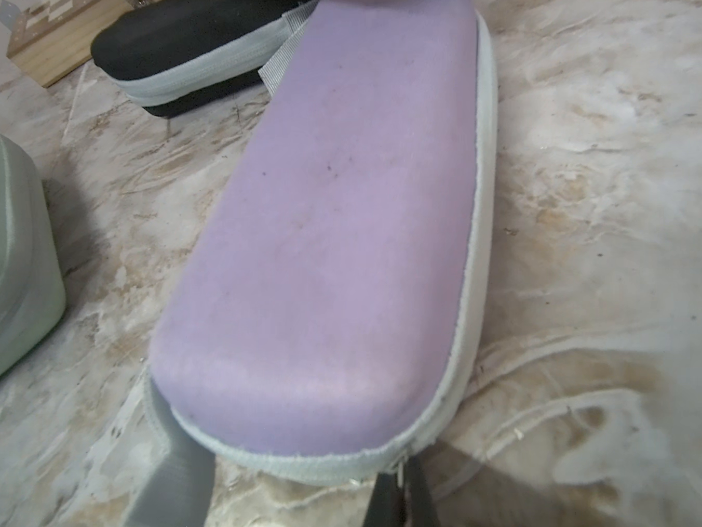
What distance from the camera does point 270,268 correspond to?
91 mm

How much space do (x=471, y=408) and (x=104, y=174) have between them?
266 millimetres

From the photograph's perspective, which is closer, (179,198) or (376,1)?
(376,1)

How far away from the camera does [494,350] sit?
0.10 metres

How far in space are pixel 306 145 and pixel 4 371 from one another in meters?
0.19

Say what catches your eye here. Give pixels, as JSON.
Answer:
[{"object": "zip slider", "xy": [403, 464]}]

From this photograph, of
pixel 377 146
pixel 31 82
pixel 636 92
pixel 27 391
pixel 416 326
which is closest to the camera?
pixel 416 326

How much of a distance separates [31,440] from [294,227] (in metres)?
0.15

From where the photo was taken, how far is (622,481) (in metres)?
0.08

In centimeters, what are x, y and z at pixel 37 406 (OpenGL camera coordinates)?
(-13.4, -5.9, -17.1)

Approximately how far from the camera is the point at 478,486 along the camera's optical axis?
8.8 cm

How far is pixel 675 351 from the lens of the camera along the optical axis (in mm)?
83

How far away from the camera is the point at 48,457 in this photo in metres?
0.15

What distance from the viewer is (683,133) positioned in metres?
0.11

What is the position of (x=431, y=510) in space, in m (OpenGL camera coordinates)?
(0.017, -0.049, -0.070)

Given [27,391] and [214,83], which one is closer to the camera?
[27,391]

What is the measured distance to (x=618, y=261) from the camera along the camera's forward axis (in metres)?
0.10

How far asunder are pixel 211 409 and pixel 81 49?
1.413 feet
